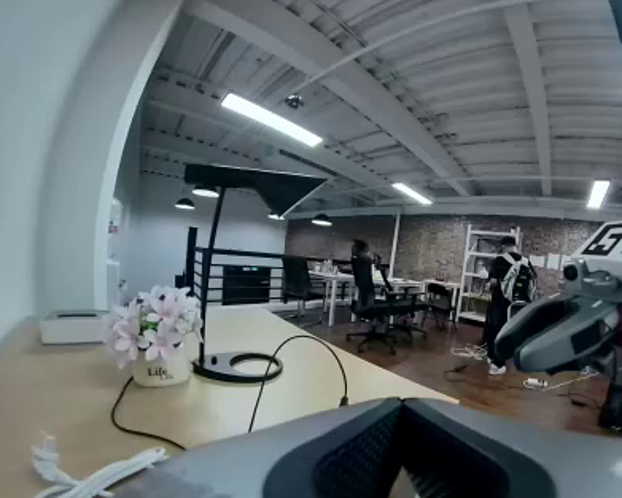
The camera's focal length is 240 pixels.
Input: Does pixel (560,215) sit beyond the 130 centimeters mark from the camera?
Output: Yes
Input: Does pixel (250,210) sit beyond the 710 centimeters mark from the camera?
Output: No
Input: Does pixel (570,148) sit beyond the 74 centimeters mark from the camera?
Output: Yes
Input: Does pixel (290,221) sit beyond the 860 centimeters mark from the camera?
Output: No
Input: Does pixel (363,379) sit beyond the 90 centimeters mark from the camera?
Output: No
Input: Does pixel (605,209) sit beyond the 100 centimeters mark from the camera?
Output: Yes
